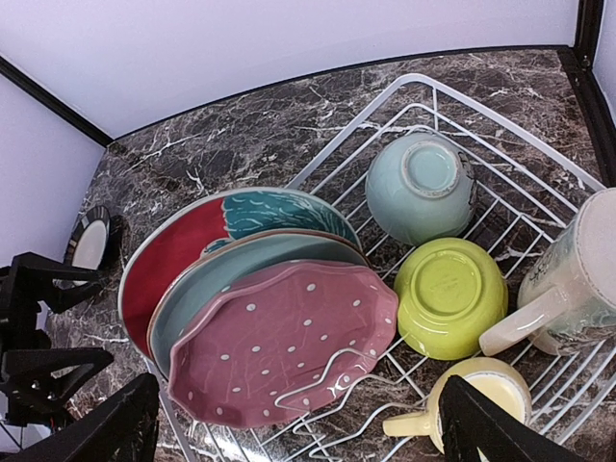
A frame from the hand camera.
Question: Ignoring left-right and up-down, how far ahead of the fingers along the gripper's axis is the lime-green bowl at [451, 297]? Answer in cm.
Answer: 13.1cm

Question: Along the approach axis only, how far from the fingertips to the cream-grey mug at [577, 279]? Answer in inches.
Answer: 1.8in

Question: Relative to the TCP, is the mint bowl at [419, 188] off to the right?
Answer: Yes

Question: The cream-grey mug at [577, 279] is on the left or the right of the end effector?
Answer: Right

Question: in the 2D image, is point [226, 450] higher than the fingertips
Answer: No

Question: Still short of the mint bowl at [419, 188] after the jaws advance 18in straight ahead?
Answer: No

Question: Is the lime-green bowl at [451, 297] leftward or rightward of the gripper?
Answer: Right

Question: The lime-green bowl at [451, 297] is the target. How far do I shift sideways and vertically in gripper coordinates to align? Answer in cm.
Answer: Right: 11.9cm / down: 6.2cm

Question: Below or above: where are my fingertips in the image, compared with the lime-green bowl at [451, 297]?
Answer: Below

